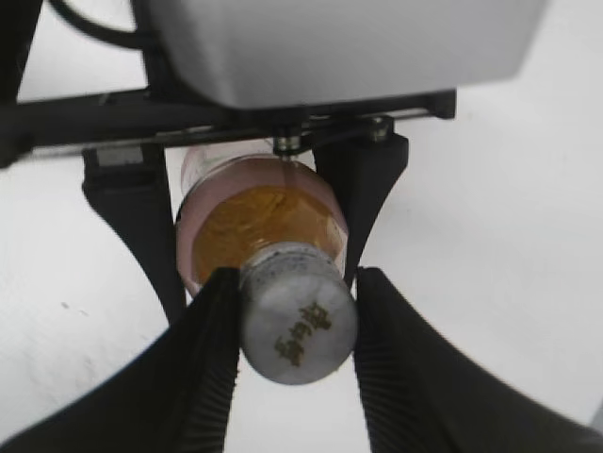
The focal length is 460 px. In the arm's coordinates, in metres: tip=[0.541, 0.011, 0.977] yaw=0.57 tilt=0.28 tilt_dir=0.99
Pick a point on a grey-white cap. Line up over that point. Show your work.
Grey-white cap: pixel (297, 325)
Going straight down, the gripper lands at: (299, 305)
Gap right in the image ≈ -0.006 m
Gap up in the image ≈ 0.006 m (measured parallel to the ground, though from here the point appears below the landing spot)
Image right, in the arm's axes = (cos(yaw), sin(yaw)) = (cos(0.57), sin(0.57)) = (0.842, 0.540)
Image up, in the arm's axes = (-sin(yaw), cos(yaw)) = (-0.540, 0.842)
Move = gap right × image right + gap up × image up = -0.006 × (0.842, 0.540) + 0.006 × (-0.540, 0.842) = (-0.008, 0.002) m
New position = tip + move = (0.541, 0.011) + (-0.008, 0.002) = (0.533, 0.013) m
Length of the move = √((-0.008)² + 0.002²) = 0.008 m
Lined up already (within 0.02 m)? 0.008 < 0.02, so yes
